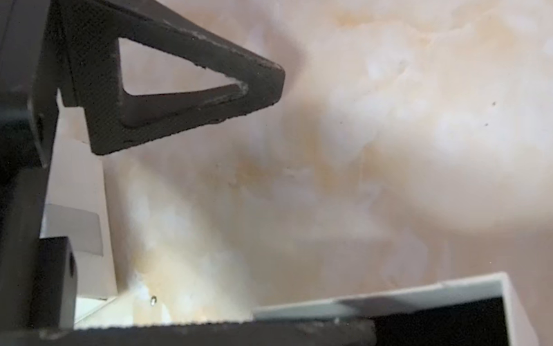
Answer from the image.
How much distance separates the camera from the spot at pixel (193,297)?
191 mm

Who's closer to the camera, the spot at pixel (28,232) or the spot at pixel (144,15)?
the spot at pixel (28,232)

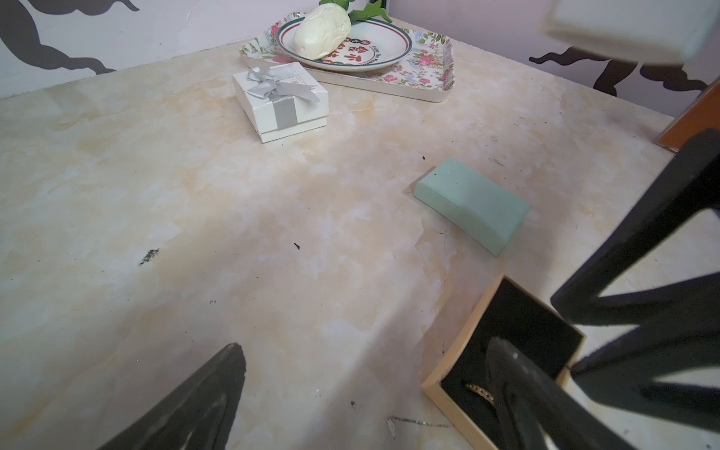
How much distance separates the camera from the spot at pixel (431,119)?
308 mm

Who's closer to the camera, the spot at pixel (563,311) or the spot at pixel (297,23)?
the spot at pixel (563,311)

